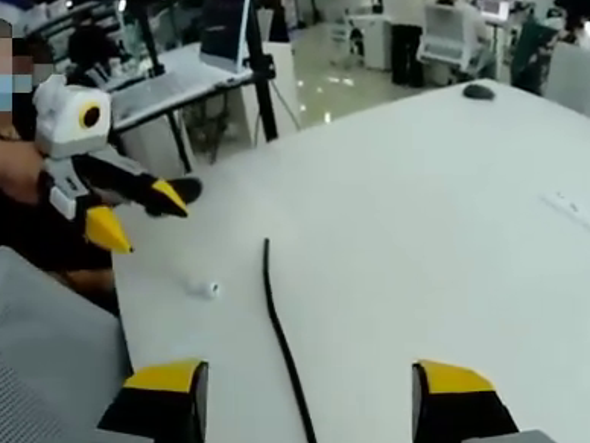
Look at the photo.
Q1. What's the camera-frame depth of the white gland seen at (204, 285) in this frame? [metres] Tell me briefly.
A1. About 0.353 m from the camera.

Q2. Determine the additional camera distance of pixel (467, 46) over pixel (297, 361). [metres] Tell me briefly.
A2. It's 1.903 m farther away.

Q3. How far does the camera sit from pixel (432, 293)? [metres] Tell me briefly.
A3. Roughly 0.305 m from the viewpoint.

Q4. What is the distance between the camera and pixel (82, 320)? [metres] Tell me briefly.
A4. Its depth is about 0.274 m.

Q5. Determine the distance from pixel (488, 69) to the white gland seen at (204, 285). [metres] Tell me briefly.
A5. roughly 3.126 m

